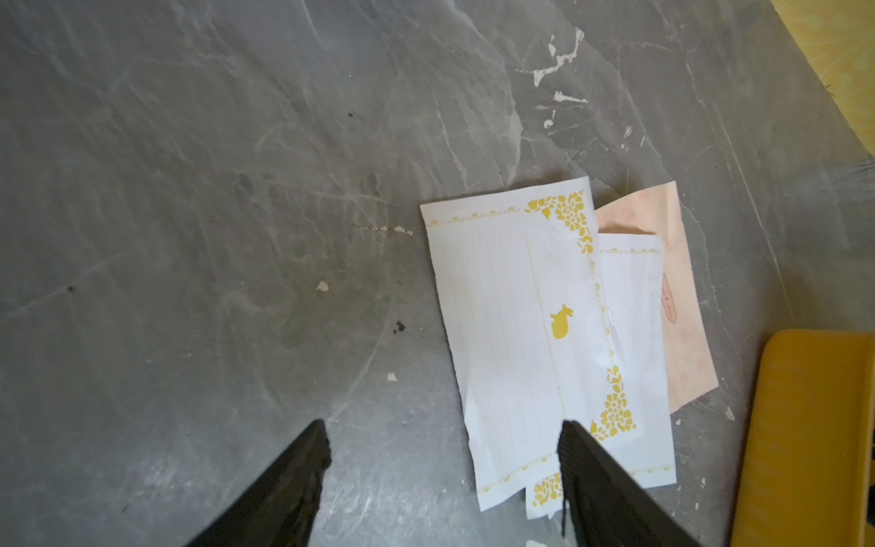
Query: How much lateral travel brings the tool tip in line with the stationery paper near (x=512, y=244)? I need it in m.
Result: Right by 0.039 m.
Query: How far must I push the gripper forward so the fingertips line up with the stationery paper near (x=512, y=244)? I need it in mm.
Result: 91 mm.
